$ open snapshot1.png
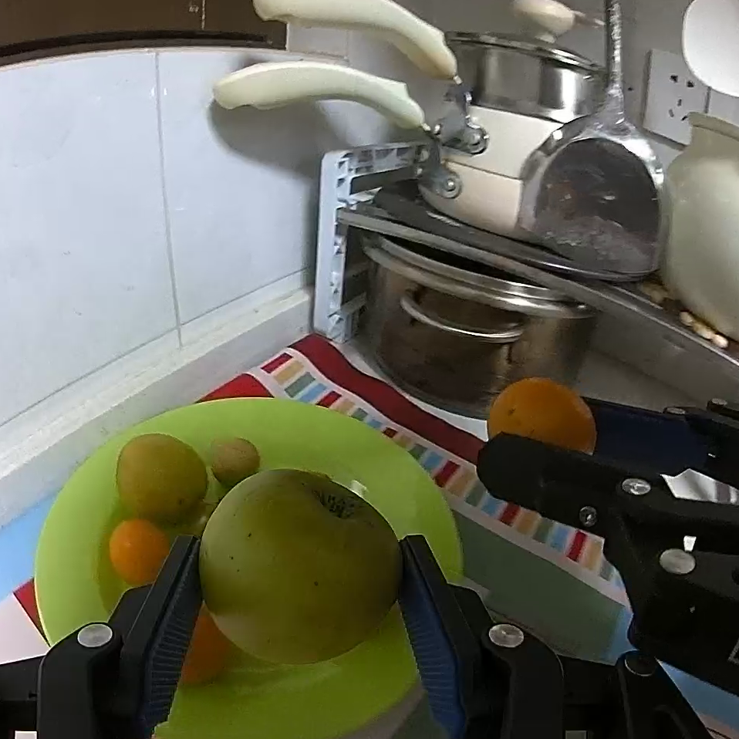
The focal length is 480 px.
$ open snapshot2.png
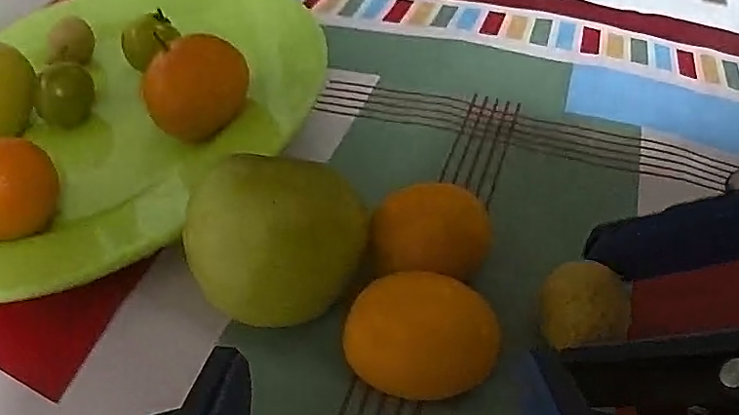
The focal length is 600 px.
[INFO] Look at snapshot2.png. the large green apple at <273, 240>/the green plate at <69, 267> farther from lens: the green plate
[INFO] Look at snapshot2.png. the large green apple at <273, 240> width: 48 millimetres
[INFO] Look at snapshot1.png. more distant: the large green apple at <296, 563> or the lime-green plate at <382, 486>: the lime-green plate
